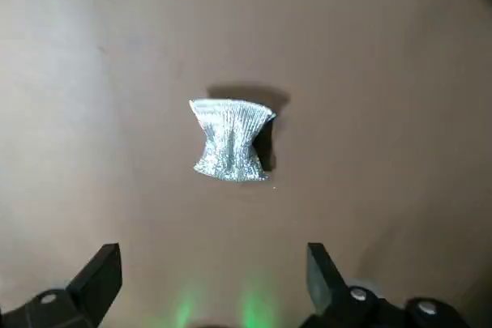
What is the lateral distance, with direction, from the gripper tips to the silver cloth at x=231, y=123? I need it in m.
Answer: right 0.005m
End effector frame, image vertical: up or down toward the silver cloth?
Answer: up
